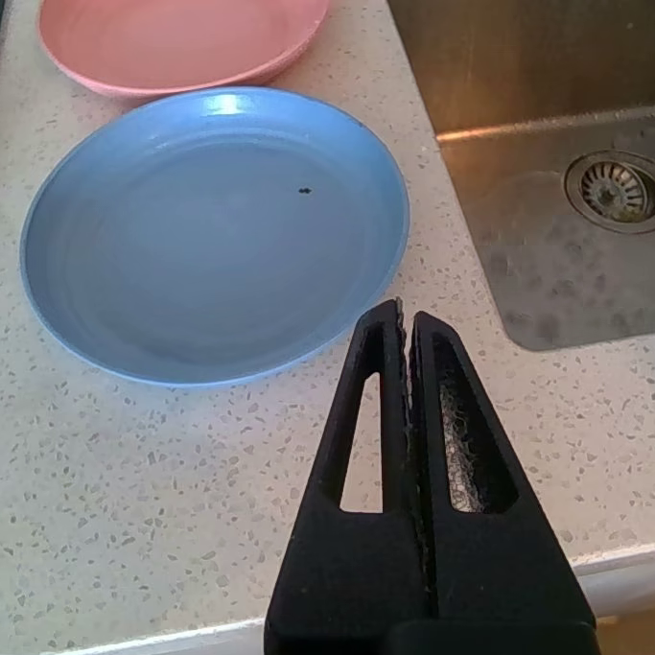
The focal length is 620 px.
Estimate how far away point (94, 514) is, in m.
0.28
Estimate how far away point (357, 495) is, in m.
0.27
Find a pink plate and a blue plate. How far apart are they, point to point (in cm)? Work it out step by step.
Pink plate: at (143, 49), depth ≈ 43.5 cm
Blue plate: at (216, 231), depth ≈ 35.0 cm
Difference in the image plane ≈ 16.2 cm
Depth difference = 43.5 - 35.0 = 8.5 cm
Distance = sqrt(difference in the image plane^2 + depth difference^2) = sqrt(16.2^2 + 8.5^2) = 18.3 cm
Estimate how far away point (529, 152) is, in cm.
69.1
